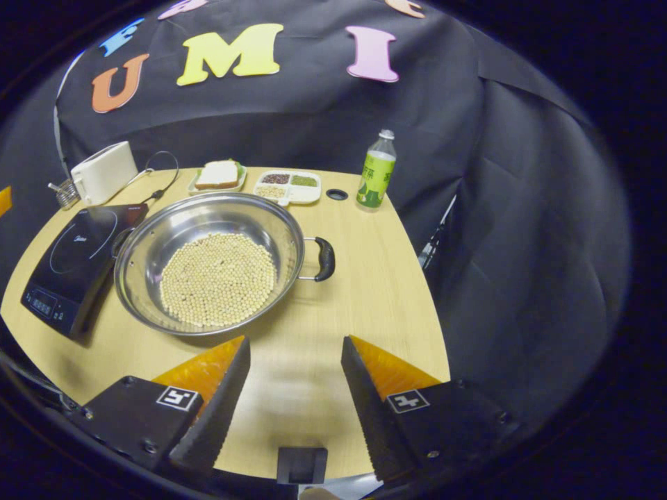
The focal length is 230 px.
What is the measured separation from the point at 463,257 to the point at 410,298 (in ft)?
2.021

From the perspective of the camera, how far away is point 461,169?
2.499 feet

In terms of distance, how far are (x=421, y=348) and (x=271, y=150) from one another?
0.782 m

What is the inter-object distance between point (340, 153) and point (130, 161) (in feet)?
2.505

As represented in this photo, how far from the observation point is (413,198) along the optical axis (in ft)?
2.900

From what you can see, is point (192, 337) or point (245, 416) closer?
point (245, 416)

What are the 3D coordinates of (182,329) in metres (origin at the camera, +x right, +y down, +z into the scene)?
(-0.172, 0.106, 0.201)

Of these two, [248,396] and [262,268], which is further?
[262,268]

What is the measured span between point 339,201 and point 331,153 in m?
0.320

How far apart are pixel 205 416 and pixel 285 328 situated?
0.749 feet

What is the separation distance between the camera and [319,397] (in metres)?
0.209

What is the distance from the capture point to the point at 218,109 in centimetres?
54.2

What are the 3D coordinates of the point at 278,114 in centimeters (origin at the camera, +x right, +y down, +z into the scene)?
(-15.9, -51.5, 60.3)

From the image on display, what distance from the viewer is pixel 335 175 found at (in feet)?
2.145

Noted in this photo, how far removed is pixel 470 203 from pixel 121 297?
102.1cm

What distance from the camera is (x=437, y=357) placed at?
267mm

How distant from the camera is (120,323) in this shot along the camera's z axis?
7.87 inches

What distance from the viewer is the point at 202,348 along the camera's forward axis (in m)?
0.220

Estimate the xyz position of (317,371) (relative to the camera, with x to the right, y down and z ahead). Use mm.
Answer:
(-14, 168, 235)

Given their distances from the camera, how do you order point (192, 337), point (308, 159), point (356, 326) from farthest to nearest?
point (308, 159), point (356, 326), point (192, 337)

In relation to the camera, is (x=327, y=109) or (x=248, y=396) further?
(x=327, y=109)

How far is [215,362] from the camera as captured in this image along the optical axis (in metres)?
0.094

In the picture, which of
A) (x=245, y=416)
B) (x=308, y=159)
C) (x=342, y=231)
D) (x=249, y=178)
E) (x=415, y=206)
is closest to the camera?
(x=245, y=416)
